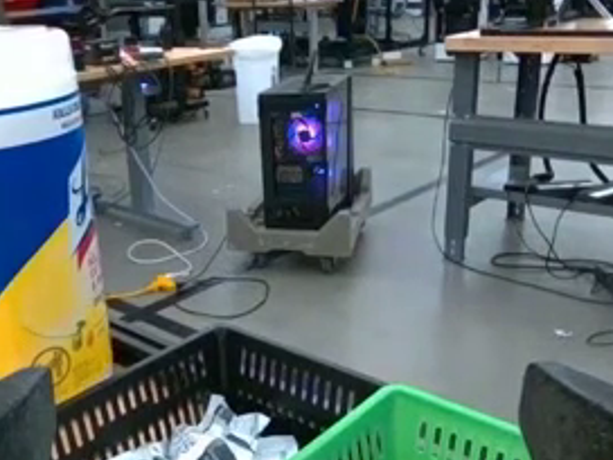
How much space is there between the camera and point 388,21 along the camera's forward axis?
5266mm

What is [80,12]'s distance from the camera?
4039 mm

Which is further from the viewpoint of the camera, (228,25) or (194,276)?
(228,25)

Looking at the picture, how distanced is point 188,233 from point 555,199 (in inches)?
57.88

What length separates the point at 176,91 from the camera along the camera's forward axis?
4703 mm

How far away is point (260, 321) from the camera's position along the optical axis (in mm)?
2427

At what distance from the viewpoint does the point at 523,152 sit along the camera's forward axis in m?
2.538

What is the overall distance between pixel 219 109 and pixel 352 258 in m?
2.412

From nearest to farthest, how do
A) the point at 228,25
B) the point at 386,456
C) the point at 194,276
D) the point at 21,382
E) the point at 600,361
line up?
the point at 21,382
the point at 386,456
the point at 600,361
the point at 194,276
the point at 228,25

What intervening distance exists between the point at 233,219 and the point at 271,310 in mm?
475

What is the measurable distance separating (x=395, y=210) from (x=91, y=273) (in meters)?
3.059

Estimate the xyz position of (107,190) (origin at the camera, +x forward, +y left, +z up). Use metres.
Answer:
(3.515, 0.989, 0.193)

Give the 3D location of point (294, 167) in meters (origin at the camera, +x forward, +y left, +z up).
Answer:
(2.659, 0.055, 0.220)

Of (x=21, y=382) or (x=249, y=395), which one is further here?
(x=249, y=395)

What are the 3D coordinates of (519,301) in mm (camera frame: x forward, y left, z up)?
(2525, -699, -241)

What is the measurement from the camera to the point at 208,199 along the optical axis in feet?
11.668

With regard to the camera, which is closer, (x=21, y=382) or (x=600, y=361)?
(x=21, y=382)

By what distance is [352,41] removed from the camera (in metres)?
5.338

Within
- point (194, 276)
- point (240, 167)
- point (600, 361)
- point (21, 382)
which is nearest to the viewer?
point (21, 382)

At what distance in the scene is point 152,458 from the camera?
313 millimetres

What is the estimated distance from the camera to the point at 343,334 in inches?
91.27

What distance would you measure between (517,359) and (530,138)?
762 millimetres

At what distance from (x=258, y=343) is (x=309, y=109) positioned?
2247mm
